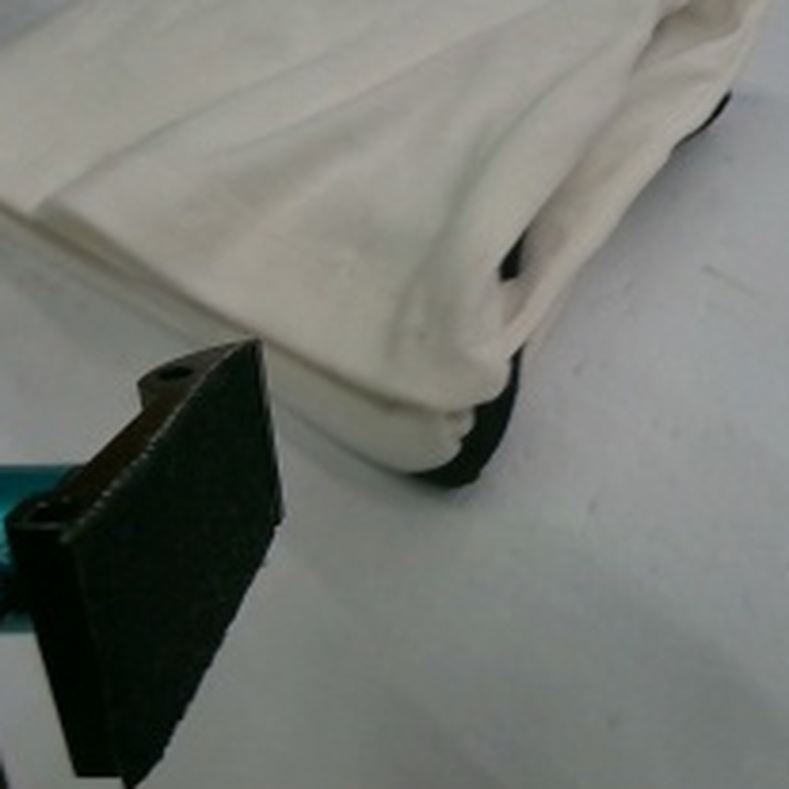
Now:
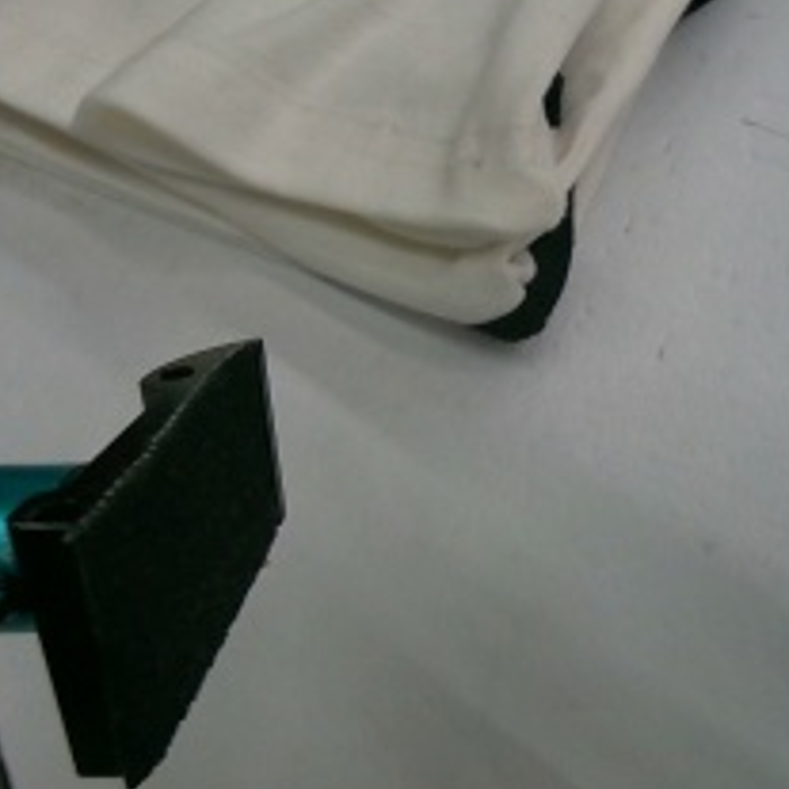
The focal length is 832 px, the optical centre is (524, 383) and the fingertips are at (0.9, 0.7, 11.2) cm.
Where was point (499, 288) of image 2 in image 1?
[435, 443]
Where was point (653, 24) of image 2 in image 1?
[624, 186]
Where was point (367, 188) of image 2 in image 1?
[317, 327]
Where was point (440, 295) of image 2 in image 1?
[377, 440]
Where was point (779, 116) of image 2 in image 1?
[740, 265]
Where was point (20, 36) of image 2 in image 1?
out of view
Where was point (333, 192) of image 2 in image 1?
[284, 325]
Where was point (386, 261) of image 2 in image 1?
[329, 399]
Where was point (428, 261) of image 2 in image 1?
[368, 406]
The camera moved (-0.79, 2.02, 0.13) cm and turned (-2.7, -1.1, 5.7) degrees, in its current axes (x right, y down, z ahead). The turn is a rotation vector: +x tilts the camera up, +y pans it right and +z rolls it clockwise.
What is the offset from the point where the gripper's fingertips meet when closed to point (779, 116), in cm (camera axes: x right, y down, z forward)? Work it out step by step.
Same point in image 1: (740, 265)
Lens distortion: small
Without the rotation = (740, 265) rotated by (2.7, 1.1, -5.7) degrees = (744, 202)
Parallax in y = 202 - 116 = 86 px
Pixels from centre = 202 - 383 = -181 px
Depth = (focal length * move down - pixels from centre * move ahead) / parallax = (832 * 2.02 - (-181) * 0.13) / 86 = (1680.64 - (-23.53)) / 86 = 1704.17 / 86 = 19.8 cm
Right of the camera = (x - centre x) * depth / focal length = (779 - 524) * 19.8 / 832 = 6.1 cm
Down from the camera = (y - centre y) * depth / focal length = (116 - 383) * 19.8 / 832 = -6.4 cm
From the fingertips = (right, down, depth) - fingertips = (6.1, -6.4, 19.8) - (0.9, 0.7, 11.2) = (5.2, -7.1, 8.6) cm
Is that point where the fingertips would close? no
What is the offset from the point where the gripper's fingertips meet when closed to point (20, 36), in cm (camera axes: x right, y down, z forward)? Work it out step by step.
Same point in image 1: out of view, so can't triangulate
Estimated depth: about 19.4 cm
Right of the camera: about -11.9 cm
Down from the camera: about -8.2 cm
From the fingertips = (right, down, depth) - fingertips = (-11.9, -8.2, 19.4) - (0.9, 0.7, 11.2) = (-12.8, -8.9, 8.2) cm
Is that point where the fingertips would close? no
